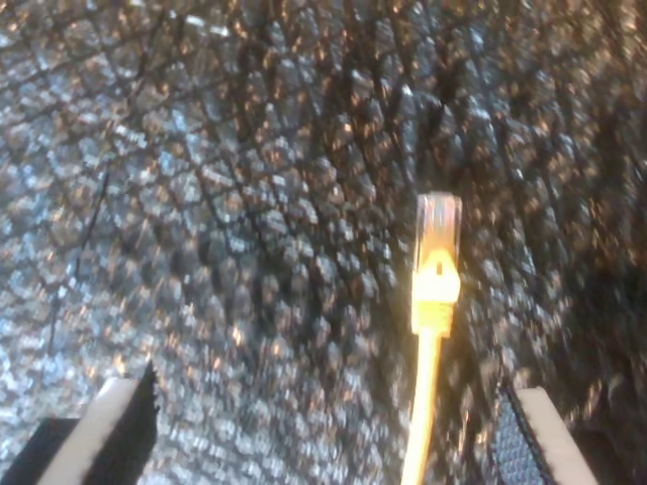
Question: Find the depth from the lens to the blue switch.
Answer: not found

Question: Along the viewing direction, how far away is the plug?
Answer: about 168 mm

